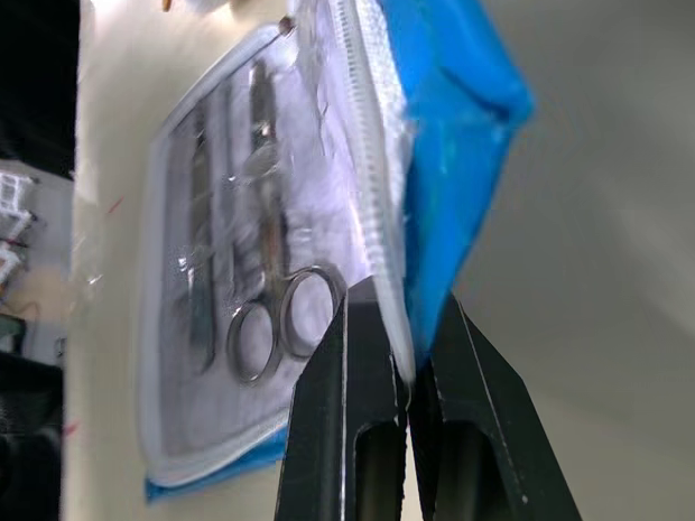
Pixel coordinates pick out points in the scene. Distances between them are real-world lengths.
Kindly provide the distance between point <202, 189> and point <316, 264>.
7.4 cm
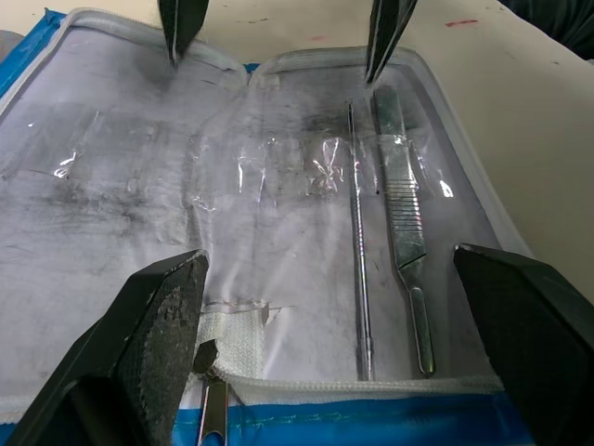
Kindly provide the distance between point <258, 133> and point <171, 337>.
8.4 cm
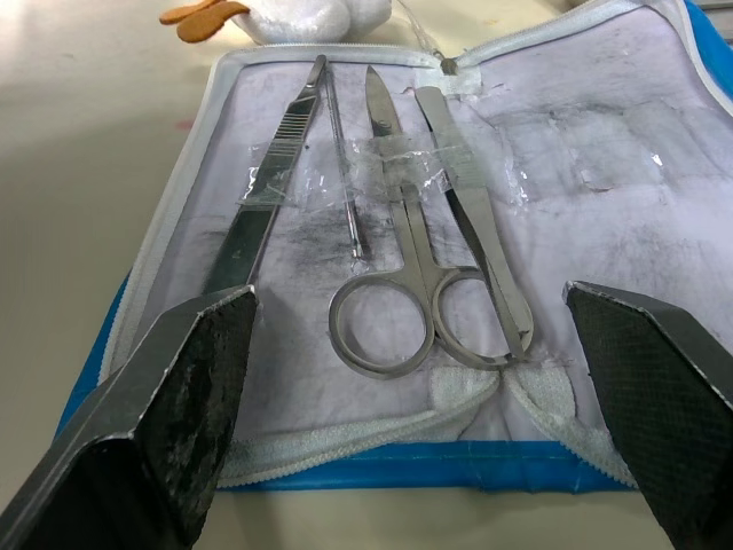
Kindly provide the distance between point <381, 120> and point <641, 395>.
10.5 cm
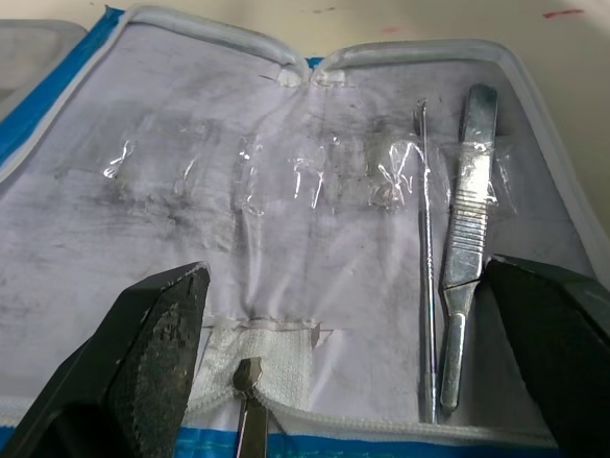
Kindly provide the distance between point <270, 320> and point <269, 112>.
7.6 cm
